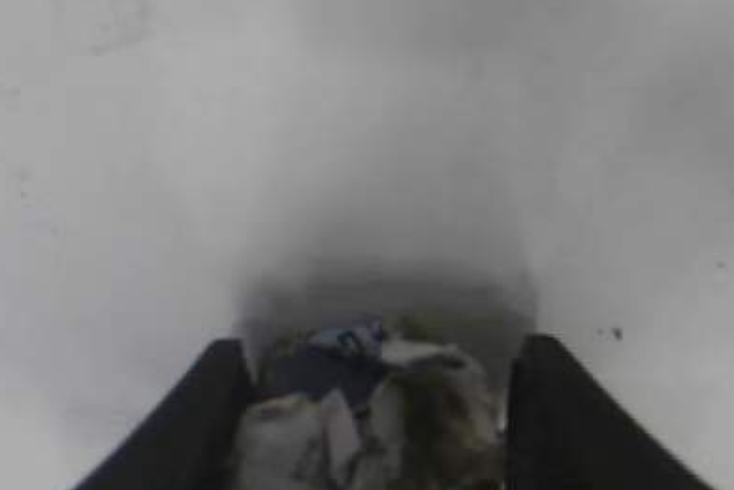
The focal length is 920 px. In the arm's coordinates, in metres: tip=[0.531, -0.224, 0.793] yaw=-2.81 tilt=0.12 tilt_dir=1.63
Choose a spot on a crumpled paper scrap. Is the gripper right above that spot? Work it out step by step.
Crumpled paper scrap: at (354, 462)
Spot straight below the gripper: (376, 365)
Gap right in the picture ≈ -0.002 m
Gap up in the picture ≈ 0.003 m
Picture right, in the arm's axes = (cos(yaw), sin(yaw)) = (cos(-2.81), sin(-2.81)) = (-0.946, -0.326)
Picture up, in the arm's axes = (-sin(yaw), cos(yaw)) = (0.326, -0.946)
Move = gap right × picture right + gap up × picture up = -0.002 × (-0.946, -0.326) + 0.003 × (0.326, -0.946) = (0.003, -0.002) m
New position = tip + move = (0.531, -0.224) + (0.003, -0.002) = (0.534, -0.226) m
Length of the move = √(0.003² + (-0.002)²) = 0.004 m
Lined up (within 0.02 m)? 0.004 < 0.02, so yes
